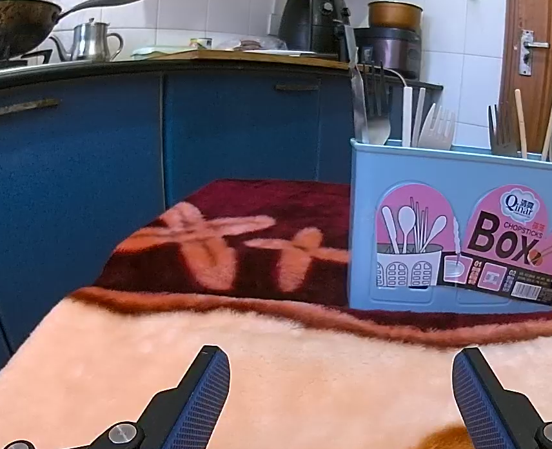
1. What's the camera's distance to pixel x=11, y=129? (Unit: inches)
It's about 20.1 in away.
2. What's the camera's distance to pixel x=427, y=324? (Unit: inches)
It's about 9.2 in away.
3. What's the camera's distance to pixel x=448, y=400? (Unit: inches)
It's about 6.7 in away.
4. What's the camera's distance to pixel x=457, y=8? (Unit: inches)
It's about 53.5 in away.
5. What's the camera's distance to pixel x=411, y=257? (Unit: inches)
It's about 9.7 in away.
